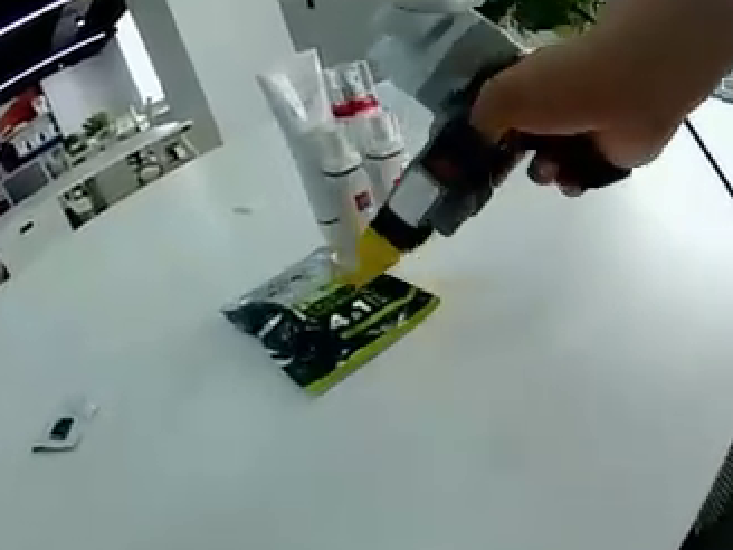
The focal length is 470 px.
**Question:** What's the camera depth reading for the sachet at pixel x=334, y=316 (mm)? Answer in JSON.
**Answer:** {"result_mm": 341}

**Question:** depth from camera for the white pillar at pixel x=211, y=19
[mm] Answer in JSON.
**Answer:** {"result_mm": 2437}

**Question:** Am I right that the surface at x=202, y=83 is closer to the camera than the surface at x=691, y=441, or not? Answer in JSON.
**Answer:** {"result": false}

**Question:** how far away is the surface at x=137, y=314 from the camera in this shot
[mm] Answer in JSON.
**Answer:** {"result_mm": 450}

